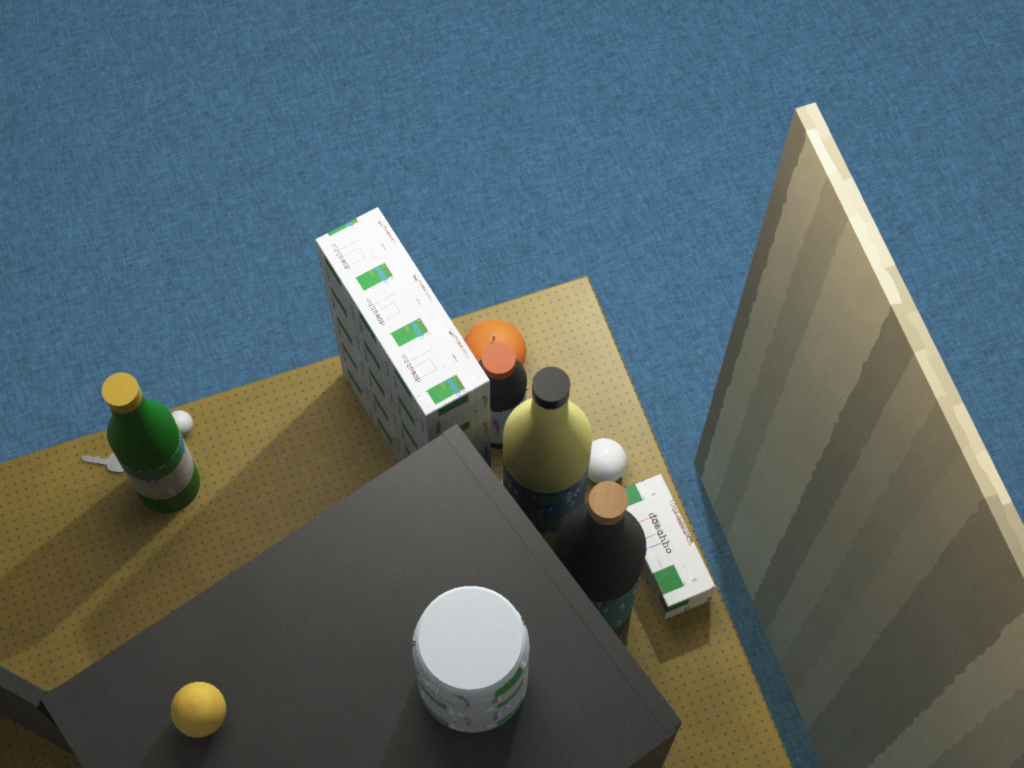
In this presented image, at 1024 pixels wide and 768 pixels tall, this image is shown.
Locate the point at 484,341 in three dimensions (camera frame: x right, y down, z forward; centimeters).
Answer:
(-2.6, -4.0, 167.3)

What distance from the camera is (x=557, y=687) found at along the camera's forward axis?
4.317 feet

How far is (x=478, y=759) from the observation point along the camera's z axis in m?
1.29

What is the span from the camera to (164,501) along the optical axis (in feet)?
5.36

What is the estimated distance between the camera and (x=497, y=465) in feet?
5.53

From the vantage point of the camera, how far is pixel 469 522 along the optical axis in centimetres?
136.6

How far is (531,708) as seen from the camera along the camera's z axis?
1310mm

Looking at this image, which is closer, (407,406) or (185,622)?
(185,622)

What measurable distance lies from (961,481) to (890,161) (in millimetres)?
1242

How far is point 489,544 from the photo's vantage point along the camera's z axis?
1.36m

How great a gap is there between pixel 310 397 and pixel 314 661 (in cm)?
43.7

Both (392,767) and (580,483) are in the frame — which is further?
(580,483)

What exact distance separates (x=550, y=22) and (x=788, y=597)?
104.0 centimetres

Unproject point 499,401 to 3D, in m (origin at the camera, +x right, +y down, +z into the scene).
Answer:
(-0.011, 0.016, 1.586)

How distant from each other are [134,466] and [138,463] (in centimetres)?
1.0

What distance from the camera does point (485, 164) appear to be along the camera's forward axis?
104.79 inches

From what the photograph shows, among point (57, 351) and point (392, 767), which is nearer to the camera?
point (392, 767)
